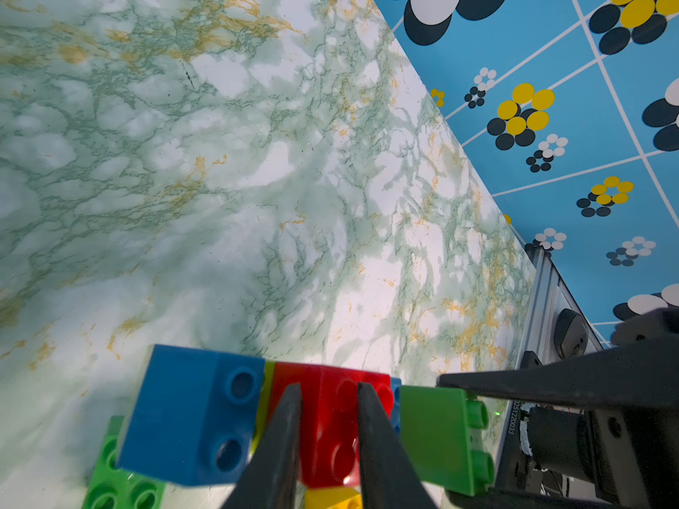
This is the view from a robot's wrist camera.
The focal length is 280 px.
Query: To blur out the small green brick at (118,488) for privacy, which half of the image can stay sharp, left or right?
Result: right
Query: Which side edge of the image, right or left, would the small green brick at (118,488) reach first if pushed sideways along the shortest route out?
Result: left
